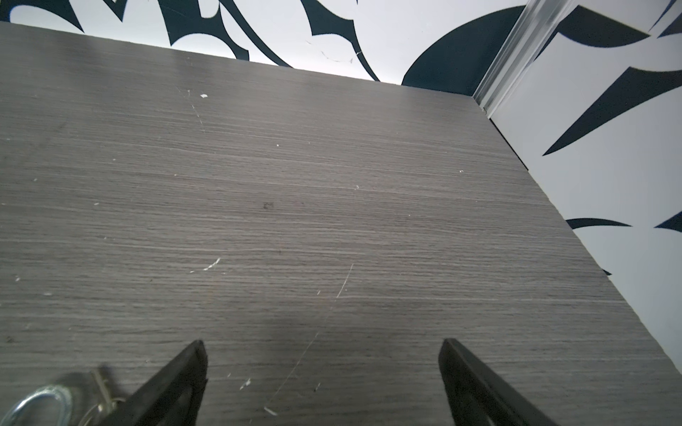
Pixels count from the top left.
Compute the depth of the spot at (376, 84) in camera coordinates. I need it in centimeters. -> About 37.4 cm
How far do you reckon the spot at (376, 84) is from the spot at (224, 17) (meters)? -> About 0.246 m
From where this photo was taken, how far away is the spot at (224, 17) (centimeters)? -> About 35.6 cm
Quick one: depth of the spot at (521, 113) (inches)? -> About 15.2 in
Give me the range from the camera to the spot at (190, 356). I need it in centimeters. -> About 8.3 cm
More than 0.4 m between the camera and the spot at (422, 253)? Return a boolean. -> False
